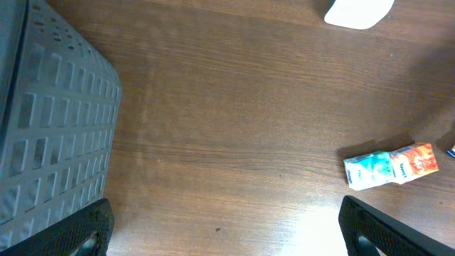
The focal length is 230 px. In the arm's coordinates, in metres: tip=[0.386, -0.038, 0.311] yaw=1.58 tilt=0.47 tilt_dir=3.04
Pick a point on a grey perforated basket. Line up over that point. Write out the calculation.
Grey perforated basket: at (62, 86)
Where the gripper would land: (218, 149)
Offset right in the image ≈ -0.149 m
Offset up in the image ≈ 0.074 m
Image right, in the arm's axes = (cos(yaw), sin(yaw)) = (cos(1.58), sin(1.58)) = (-0.009, 1.000)
Image up, in the arm's axes = (-sin(yaw), cos(yaw)) = (-1.000, -0.009)
Move = offset right · image right + offset up · image up = -0.149 · (-0.009, 1.000) + 0.074 · (-1.000, -0.009) = (-0.073, -0.150) m
Target = tip + move = (0.386, -0.038) + (-0.073, -0.150) = (0.313, -0.188) m
Length of the move = √((-0.073)² + (-0.150)²) = 0.167 m
Already lined up (within 0.02 m)? 0.167 ≥ 0.02, so no
